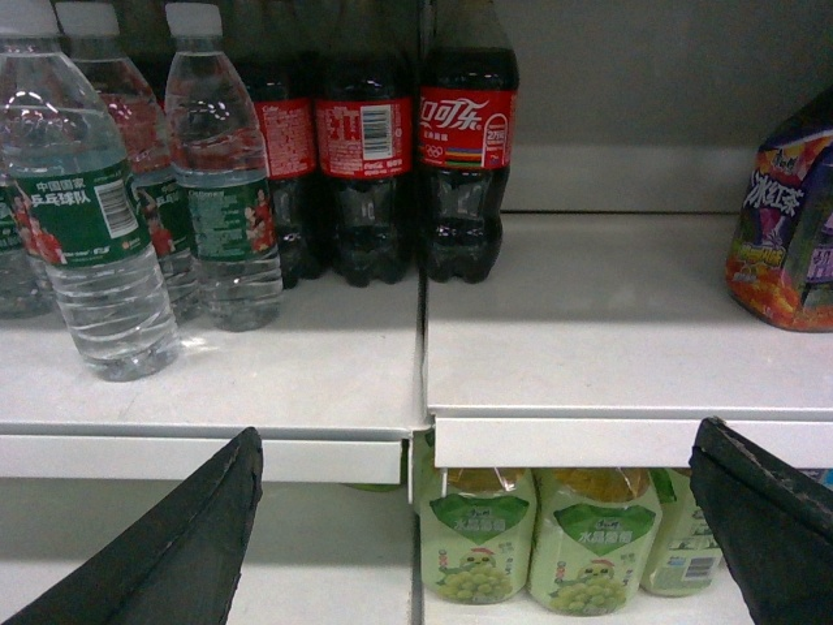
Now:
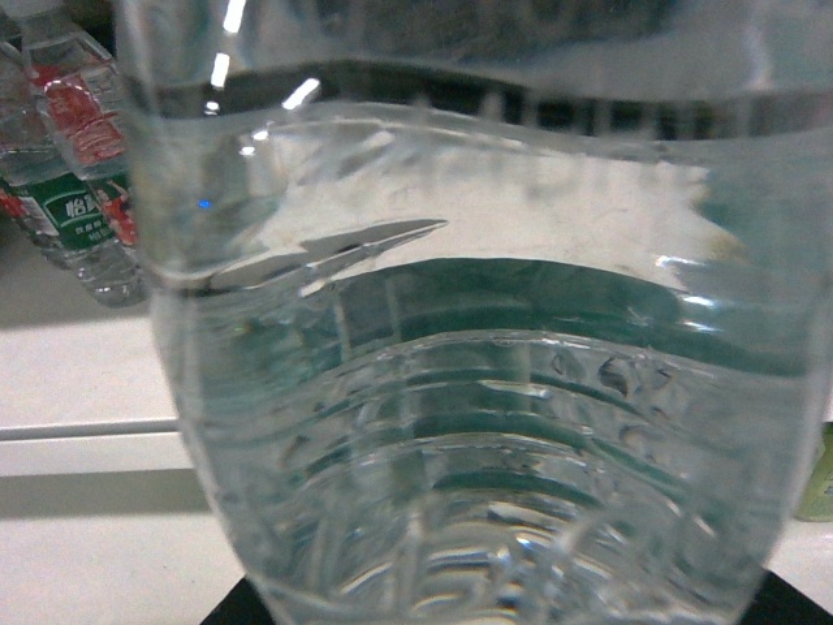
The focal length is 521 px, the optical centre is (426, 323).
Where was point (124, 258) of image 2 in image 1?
[23, 267]
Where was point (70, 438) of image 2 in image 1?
out of view
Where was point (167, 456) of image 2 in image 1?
[22, 460]
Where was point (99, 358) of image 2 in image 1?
out of view
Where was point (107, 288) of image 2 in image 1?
out of view
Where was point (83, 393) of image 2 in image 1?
out of view
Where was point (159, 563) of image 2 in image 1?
out of view
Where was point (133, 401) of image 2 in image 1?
out of view
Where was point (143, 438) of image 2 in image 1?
[0, 438]
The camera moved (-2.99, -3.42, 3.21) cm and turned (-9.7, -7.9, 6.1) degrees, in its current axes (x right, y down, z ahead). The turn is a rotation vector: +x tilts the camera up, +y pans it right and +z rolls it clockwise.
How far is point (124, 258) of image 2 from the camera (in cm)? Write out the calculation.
Same point in image 1: (23, 267)
Lens distortion: small
With the camera's turn undone = (23, 267) rotated by (9.7, 7.9, -6.1) degrees = (112, 222)
Disparity in y = 222 − 258 = -36 px
Pixels from centre = 222 − 323 = -101 px
Depth = (focal length × move down − pixels from centre × move ahead) / disparity = (521 × (-3.42) − (-101) × 3.21) / (-36) = (-1781.82 − (-324.21)) / (-36) = -1457.61 / (-36) = 40.5 cm
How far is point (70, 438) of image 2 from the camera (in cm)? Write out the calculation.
Same point in image 1: out of view, so can't triangulate
Estimated depth ≈ 33.5 cm
